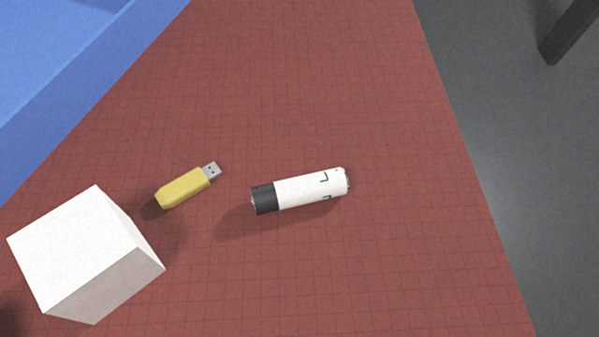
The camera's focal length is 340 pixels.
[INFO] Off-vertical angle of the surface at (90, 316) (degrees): 0°
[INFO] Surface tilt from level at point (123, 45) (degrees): 90°
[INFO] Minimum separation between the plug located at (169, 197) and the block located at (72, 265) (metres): 0.022 meters
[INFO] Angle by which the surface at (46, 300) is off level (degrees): 0°
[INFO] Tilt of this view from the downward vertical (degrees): 31°
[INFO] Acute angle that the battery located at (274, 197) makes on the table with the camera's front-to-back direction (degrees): 72°
